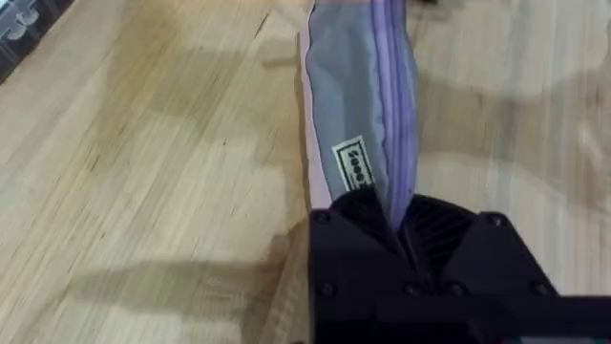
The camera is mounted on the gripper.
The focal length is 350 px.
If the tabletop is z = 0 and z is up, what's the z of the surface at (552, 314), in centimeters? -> Around 17.0cm.
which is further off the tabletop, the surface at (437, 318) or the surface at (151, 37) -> The surface at (437, 318).
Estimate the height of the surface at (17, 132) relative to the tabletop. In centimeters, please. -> Around 0.0cm.
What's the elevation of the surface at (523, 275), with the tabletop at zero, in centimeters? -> Around 15.5cm.
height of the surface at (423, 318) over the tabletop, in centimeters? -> Around 16.2cm.
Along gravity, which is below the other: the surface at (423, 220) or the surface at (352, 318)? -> The surface at (423, 220).
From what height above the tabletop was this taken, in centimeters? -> Around 24.4cm.
